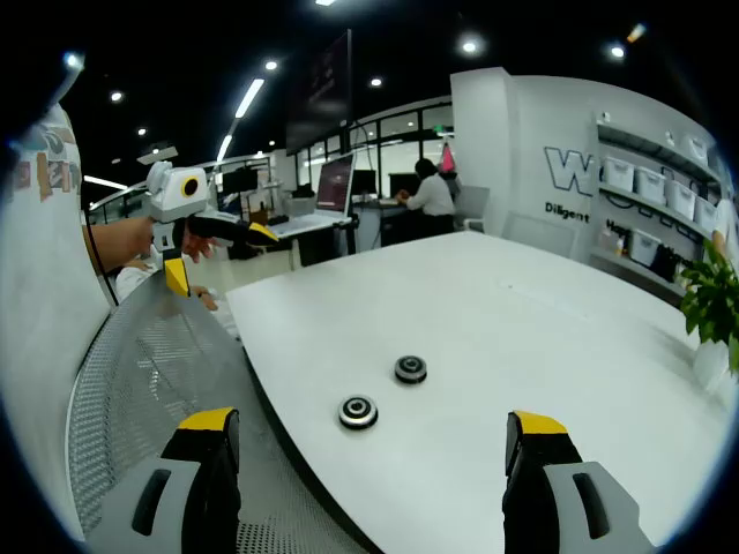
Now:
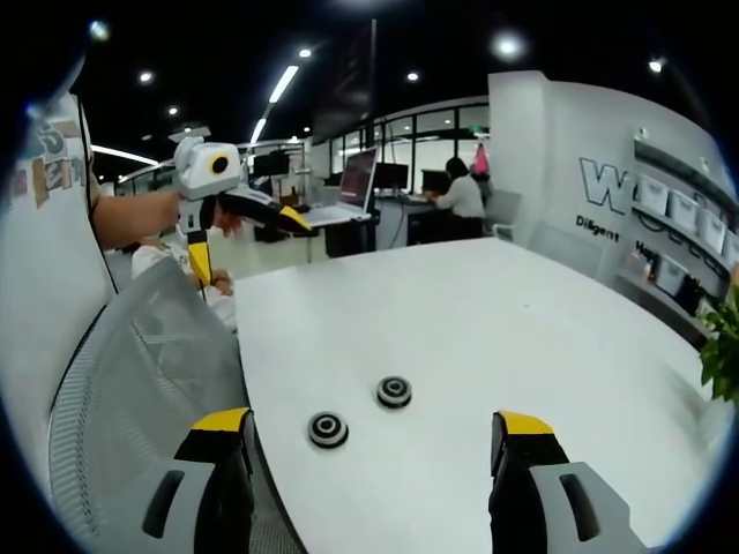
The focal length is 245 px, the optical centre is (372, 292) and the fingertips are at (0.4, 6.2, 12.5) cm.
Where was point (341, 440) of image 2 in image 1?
[372, 420]
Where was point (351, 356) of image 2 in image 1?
[361, 344]
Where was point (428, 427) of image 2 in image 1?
[448, 398]
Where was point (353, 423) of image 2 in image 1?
[379, 402]
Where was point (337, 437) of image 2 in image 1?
[368, 418]
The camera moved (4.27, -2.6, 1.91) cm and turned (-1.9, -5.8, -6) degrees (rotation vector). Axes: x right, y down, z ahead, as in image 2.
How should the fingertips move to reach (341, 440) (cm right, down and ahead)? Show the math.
Same point in image 1: (372, 420)
Lens distortion: too large to triangulate
Estimated depth ≈ 22.2 cm
Right of the camera ≈ -3.3 cm
Down from the camera ≈ 15.5 cm
From the fingertips = (right, down, depth) − fingertips = (-3.3, 15.5, 22.2) − (0.4, 6.2, 12.5) = (-3.7, 9.3, 9.7) cm
Between the fingers? no
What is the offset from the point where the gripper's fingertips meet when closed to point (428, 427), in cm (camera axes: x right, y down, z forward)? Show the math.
Same point in image 1: (448, 398)
Lens distortion: noticeable, but triangulation still works here
Without the rotation = (448, 398) rotated by (1.9, 5.8, 6) degrees = (463, 401)
Parallax in x = 463 − 428 = 35 px
Pixels from centre = 463 − 372 = 91 px
Depth = (focal length × move right − pixels from centre × move ahead) ÷ parallax = (245 × 4.27 − 91 × 1.91) ÷ 35 = (1046.15 − 173.81) ÷ 35 = 872.34 ÷ 35 = 24.9 cm
Right of the camera ≈ 6.6 cm
Down from the camera ≈ 15.7 cm
From the fingertips = (right, down, depth) − fingertips = (6.6, 15.7, 24.9) − (0.4, 6.2, 12.5) = (6.2, 9.5, 12.4) cm
Between the fingers? no
